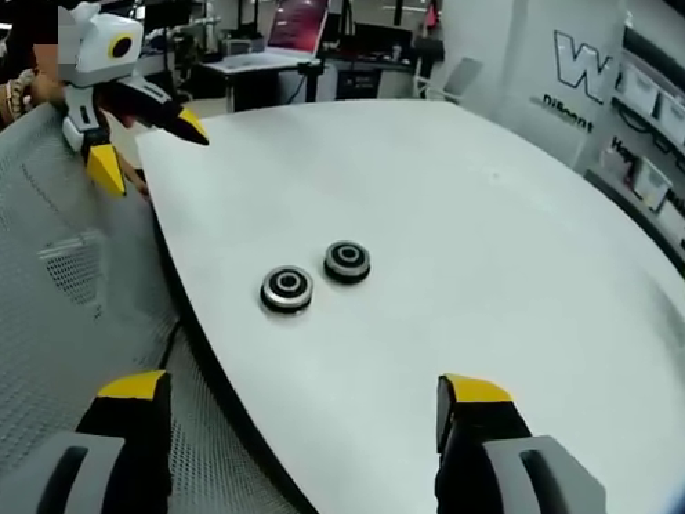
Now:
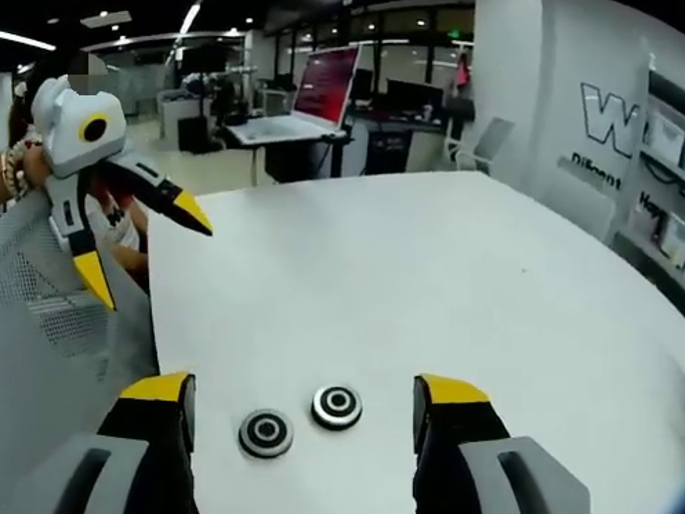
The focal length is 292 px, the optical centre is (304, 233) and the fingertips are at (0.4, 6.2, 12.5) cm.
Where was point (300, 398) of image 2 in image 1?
[312, 258]
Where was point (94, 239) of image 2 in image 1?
[109, 135]
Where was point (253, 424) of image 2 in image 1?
[275, 278]
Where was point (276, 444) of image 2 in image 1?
[298, 294]
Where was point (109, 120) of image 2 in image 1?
[134, 41]
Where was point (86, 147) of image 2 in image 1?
[110, 62]
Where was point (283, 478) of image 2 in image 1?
[306, 339]
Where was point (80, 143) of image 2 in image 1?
[107, 57]
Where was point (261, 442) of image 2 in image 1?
[284, 293]
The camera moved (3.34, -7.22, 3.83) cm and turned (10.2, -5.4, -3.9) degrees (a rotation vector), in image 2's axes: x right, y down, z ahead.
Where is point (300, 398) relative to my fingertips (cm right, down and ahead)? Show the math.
Same point in image 1: (312, 258)
Lens distortion: too large to triangulate
Estimated depth ≈ 23.6 cm
Right of the camera ≈ -0.4 cm
Down from the camera ≈ 15.0 cm
From the fingertips = (right, down, depth) − fingertips = (-0.4, 15.0, 23.6) − (0.4, 6.2, 12.5) = (-0.8, 8.8, 11.1) cm
Between the fingers? no
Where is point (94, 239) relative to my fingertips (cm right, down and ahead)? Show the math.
Same point in image 1: (109, 135)
Lens distortion: too large to triangulate
Estimated depth ≈ 18.8 cm
Right of the camera ≈ -16.6 cm
Down from the camera ≈ 0.5 cm
From the fingertips = (right, down, depth) − fingertips = (-16.6, 0.5, 18.8) − (0.4, 6.2, 12.5) = (-17.0, -5.7, 6.3) cm
Between the fingers? no
